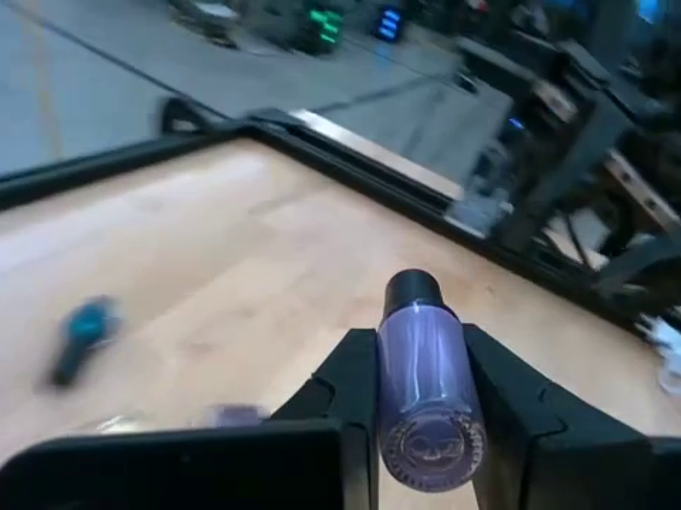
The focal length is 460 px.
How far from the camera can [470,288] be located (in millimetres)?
470

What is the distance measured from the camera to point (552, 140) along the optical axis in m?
0.279

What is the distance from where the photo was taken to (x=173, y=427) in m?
0.268

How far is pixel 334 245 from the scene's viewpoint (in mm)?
466

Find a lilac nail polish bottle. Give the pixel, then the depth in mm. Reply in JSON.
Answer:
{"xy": [424, 383], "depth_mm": 75}

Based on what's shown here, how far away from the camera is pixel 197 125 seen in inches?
21.79

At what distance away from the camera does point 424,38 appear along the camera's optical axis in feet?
19.403

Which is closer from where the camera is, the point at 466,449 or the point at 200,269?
the point at 466,449

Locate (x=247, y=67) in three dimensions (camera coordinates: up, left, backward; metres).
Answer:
(1.540, 0.753, -3.839)

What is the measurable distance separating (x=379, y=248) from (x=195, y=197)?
19.2cm

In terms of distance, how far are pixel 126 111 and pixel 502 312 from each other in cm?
263.2

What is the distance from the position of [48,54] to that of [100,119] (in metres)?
0.902

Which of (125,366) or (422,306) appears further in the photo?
(125,366)

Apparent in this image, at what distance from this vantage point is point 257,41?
4.617 m

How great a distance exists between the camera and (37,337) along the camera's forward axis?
0.964ft

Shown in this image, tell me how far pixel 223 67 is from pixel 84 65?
1.030 meters

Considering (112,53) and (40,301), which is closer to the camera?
(40,301)

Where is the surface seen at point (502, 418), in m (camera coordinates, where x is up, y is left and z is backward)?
(-0.024, -0.024, -0.066)
